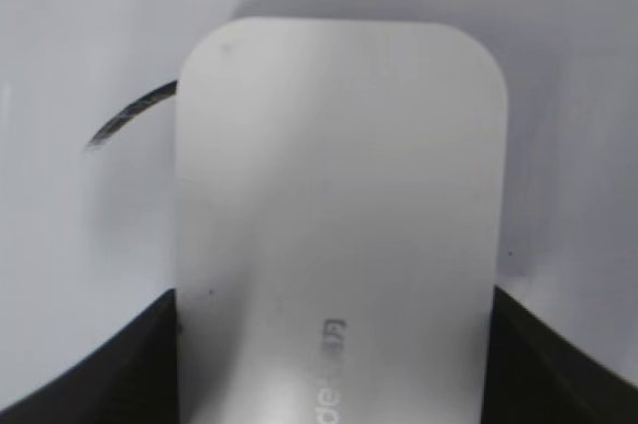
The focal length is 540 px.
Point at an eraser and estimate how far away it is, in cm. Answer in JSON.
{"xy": [338, 209], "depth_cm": 10.2}
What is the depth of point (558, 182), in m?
0.138
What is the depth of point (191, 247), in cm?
10.5
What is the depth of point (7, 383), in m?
0.158
